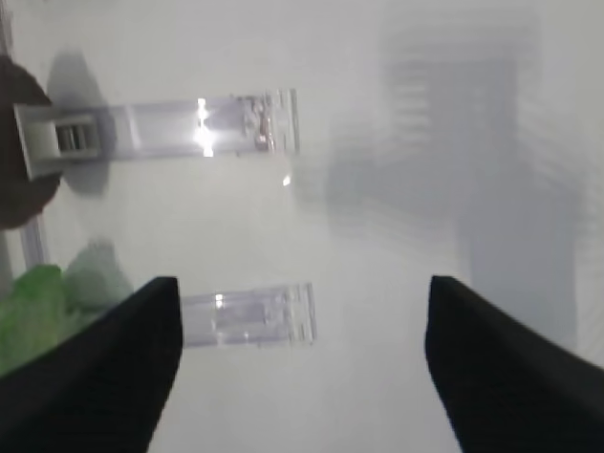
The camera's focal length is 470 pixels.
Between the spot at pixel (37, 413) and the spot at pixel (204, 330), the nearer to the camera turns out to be the spot at pixel (37, 413).
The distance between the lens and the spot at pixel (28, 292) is 24 cm.
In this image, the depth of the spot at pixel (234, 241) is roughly 29 cm.
